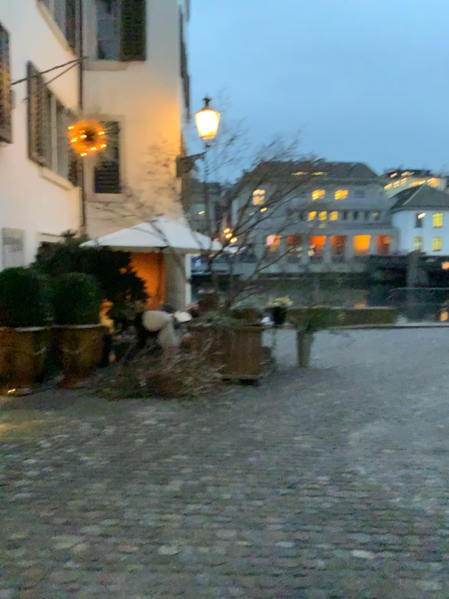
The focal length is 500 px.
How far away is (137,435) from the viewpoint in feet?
13.6

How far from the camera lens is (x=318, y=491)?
3135 millimetres

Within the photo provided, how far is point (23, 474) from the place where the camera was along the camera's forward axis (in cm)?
319

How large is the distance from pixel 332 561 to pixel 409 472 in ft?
4.59

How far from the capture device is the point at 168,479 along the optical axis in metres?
3.23

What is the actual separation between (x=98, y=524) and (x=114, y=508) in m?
0.21

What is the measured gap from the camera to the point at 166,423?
4.51m

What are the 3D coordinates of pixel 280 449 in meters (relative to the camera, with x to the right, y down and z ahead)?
(0.45, 1.23, 3.91)

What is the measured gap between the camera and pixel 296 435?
4.28 m

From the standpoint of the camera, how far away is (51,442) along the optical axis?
12.7ft

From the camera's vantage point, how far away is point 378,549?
8.06 feet

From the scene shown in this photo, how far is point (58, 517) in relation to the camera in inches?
104

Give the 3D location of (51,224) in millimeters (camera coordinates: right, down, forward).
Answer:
(-978, -388, 2822)

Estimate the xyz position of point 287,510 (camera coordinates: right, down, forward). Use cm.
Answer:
(37, 125, 286)
